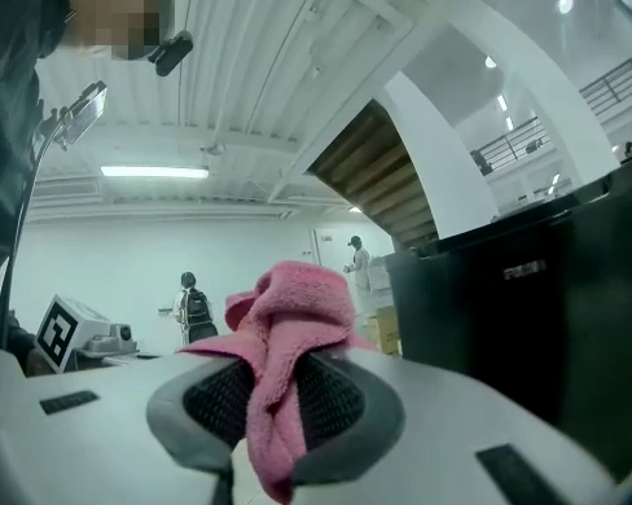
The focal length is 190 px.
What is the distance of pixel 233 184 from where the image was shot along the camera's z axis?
2.851 m

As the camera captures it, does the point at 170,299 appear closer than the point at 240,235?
Yes

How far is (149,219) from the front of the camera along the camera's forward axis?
97.78 inches

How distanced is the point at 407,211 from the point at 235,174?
2677 mm

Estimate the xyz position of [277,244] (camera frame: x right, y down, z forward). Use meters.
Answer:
(-0.736, -0.162, 3.747)

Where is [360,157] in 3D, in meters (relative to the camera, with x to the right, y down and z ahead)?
(0.627, -1.251, 2.474)

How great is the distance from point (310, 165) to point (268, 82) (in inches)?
47.19

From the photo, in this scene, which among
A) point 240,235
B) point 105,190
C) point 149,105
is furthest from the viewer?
point 240,235

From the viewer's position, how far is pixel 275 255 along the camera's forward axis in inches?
144.86

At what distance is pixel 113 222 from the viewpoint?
83.64 inches

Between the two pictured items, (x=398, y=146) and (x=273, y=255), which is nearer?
(x=398, y=146)

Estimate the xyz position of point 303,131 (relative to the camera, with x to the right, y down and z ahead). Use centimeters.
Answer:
(-10.4, -146.6, 214.4)

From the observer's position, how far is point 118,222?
2.180 m

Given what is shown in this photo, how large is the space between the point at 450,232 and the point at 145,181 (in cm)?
358.5

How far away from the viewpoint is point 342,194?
9.770 ft

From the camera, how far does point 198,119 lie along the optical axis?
1528 millimetres

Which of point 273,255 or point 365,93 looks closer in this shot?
point 365,93

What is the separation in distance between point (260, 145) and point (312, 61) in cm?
105.9

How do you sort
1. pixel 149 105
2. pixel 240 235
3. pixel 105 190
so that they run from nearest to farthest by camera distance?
1. pixel 149 105
2. pixel 105 190
3. pixel 240 235

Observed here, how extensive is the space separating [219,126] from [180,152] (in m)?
0.796

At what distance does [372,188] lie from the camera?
9.414 ft

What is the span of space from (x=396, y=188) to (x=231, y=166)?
239.5 centimetres

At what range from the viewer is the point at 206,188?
107.56 inches
